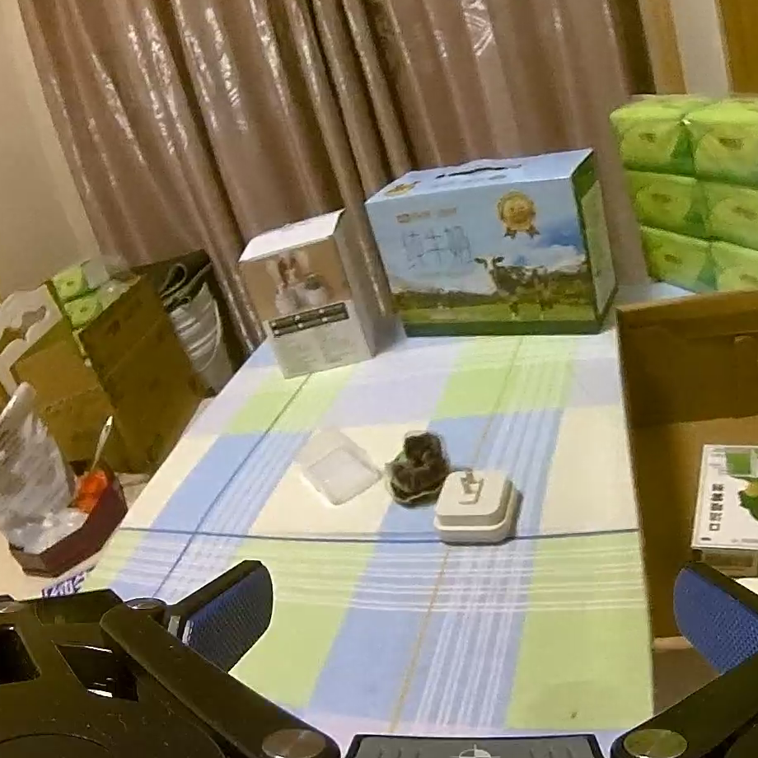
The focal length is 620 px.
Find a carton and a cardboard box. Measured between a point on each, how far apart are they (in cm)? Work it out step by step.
Carton: pixel (303, 271), depth ≈ 75.6 cm
Cardboard box: pixel (482, 245), depth ≈ 72.7 cm
Offset across the image ≈ 22.9 cm
Depth offset = 75.6 - 72.7 = 2.9 cm
Total distance = √(offset across the image² + depth offset²) = √(22.9² + 2.9²) = 23.1 cm
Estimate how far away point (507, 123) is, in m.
1.439
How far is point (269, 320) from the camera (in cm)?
79.5
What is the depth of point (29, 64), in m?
1.493
